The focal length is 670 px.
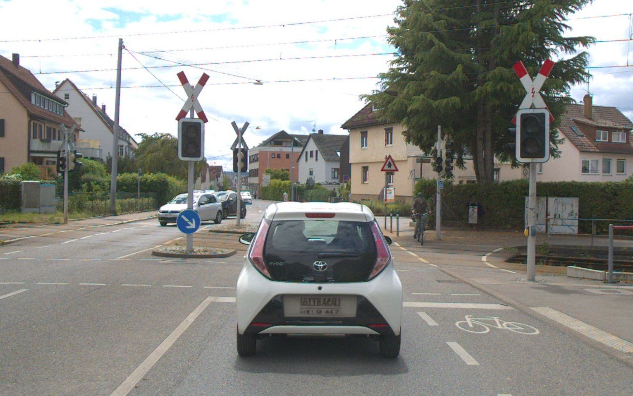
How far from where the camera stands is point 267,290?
6101 mm

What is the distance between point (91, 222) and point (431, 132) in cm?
1719

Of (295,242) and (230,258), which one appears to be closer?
(295,242)

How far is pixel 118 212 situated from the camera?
39823 mm

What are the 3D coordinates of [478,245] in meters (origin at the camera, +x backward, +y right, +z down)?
(-23.00, 5.58, 1.56)

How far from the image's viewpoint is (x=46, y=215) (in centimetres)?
3295

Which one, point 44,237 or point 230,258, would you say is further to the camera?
point 44,237

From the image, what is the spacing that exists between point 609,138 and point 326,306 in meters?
59.8

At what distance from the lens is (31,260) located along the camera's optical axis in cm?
1535

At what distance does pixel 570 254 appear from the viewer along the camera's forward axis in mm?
22296

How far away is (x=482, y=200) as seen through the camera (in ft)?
90.0

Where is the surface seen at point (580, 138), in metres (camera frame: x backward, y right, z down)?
(-58.16, 23.10, -4.92)

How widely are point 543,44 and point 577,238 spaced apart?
24.6 ft

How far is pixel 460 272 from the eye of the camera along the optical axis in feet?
48.3

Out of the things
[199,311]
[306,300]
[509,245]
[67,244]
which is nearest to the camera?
[306,300]

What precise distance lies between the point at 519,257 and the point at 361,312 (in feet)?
51.0

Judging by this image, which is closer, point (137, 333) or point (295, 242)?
point (295, 242)

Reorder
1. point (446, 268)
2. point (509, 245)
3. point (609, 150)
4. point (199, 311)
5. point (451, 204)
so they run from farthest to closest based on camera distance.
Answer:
point (609, 150)
point (451, 204)
point (509, 245)
point (446, 268)
point (199, 311)

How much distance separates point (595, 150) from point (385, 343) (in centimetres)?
5615

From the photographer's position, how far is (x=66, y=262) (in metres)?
15.1

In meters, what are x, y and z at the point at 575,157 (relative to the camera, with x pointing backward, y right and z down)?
(-57.30, 22.35, -3.32)

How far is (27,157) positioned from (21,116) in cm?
312

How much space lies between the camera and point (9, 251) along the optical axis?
58.2ft
